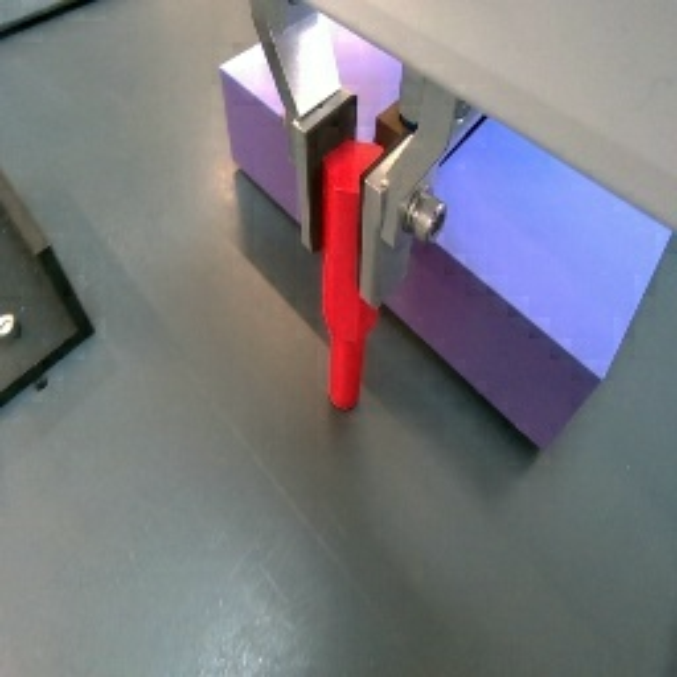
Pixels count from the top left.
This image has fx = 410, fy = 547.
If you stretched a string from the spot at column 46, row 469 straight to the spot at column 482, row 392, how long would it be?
My estimate is 205 mm.
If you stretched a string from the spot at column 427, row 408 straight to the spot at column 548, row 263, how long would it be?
My estimate is 75 mm.
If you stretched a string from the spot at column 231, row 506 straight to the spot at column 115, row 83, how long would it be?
My estimate is 281 mm.
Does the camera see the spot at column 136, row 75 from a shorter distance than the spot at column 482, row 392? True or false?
false
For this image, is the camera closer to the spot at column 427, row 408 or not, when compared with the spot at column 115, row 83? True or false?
true
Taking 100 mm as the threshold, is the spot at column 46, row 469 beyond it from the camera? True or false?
true
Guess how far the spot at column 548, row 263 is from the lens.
The depth is 179 mm.
